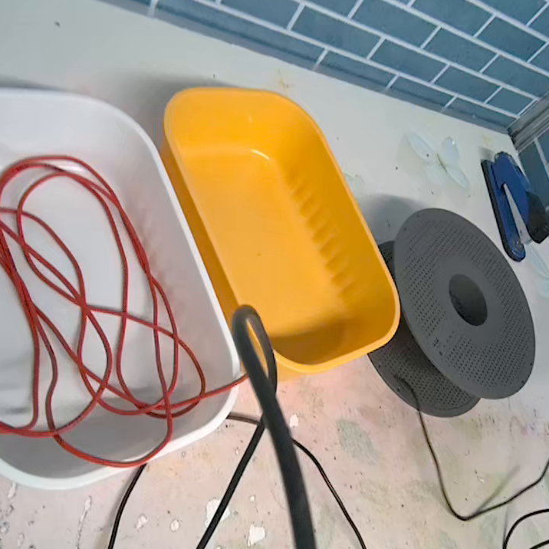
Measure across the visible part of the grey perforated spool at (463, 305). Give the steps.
Physical size ≈ 19.5 cm
Opposite edges: (420, 211), (504, 396)
Apparent size = √((504 - 420)² + (396 - 211)²) = 203 px
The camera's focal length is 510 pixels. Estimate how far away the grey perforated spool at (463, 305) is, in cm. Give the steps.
Distance from the camera = focal length · physical size / apparent size = 510 · 19.5 / 203 = 49.0 cm
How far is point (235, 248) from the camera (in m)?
0.48
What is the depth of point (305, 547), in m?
0.10
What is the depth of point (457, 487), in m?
0.53
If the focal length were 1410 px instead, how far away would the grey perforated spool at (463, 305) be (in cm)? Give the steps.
Distance from the camera = focal length · physical size / apparent size = 1410 · 19.5 / 203 = 135.4 cm
